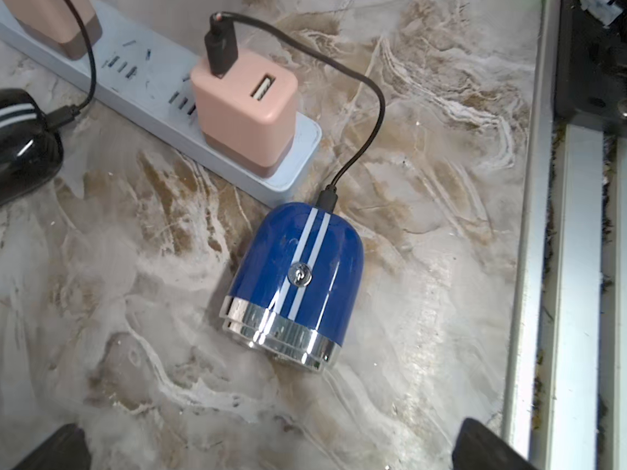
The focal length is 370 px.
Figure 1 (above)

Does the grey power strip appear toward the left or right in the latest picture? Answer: Left
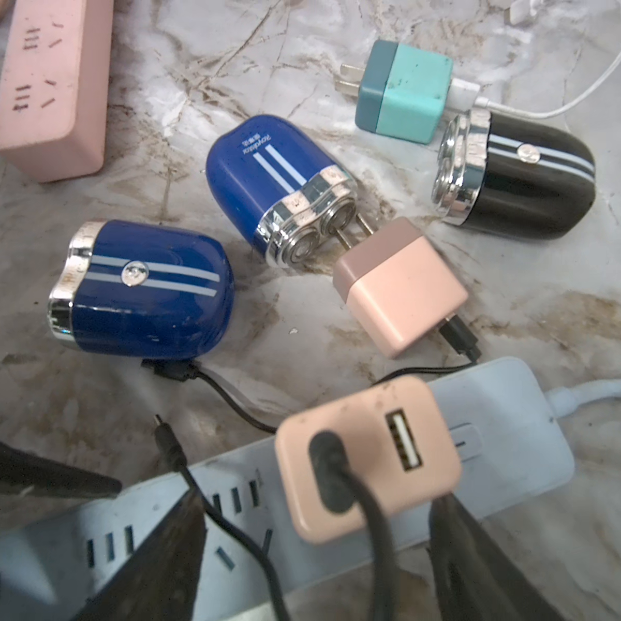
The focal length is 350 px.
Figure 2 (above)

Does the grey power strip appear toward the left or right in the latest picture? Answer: Right
